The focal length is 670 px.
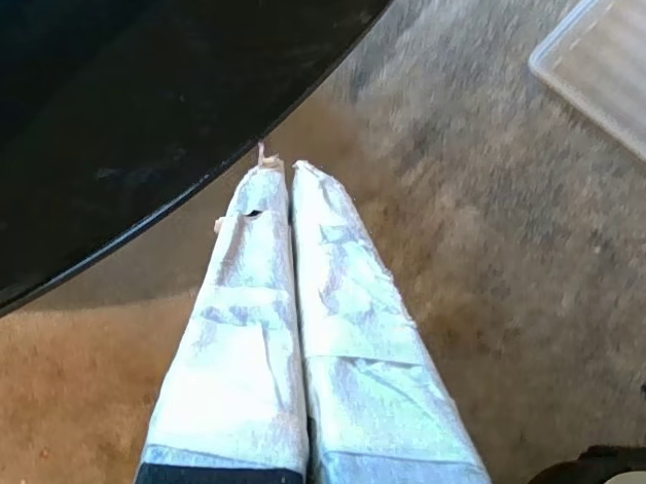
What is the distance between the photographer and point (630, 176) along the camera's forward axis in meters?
0.758

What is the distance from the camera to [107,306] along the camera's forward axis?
643 millimetres

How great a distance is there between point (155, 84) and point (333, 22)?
74mm

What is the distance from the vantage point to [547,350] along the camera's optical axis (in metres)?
0.698

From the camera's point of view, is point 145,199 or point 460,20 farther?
point 460,20

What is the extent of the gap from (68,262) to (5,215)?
0.097ft

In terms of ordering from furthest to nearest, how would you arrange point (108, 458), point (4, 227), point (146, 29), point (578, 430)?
point (578, 430) > point (108, 458) > point (146, 29) > point (4, 227)

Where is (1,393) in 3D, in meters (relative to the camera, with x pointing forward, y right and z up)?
(0.608, -0.309, -0.147)

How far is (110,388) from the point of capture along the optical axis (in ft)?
2.049

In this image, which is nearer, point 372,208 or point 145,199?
point 145,199

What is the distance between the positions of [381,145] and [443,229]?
0.363 ft

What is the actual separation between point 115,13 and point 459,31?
1.953 feet

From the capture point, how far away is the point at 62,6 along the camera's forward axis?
0.250m

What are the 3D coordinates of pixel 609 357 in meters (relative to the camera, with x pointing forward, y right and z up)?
(0.705, 0.277, -0.112)

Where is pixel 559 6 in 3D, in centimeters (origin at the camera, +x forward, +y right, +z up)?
(80.4, 26.8, 27.2)

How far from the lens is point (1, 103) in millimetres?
236

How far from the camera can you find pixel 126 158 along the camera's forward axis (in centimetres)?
23.4

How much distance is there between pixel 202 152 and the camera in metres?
0.238

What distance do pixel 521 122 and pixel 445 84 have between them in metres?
0.090

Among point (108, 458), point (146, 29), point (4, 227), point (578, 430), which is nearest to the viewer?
point (4, 227)

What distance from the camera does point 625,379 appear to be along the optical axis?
0.702 metres

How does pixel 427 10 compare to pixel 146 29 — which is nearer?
pixel 146 29

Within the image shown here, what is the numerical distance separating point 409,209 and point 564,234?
6.31 inches
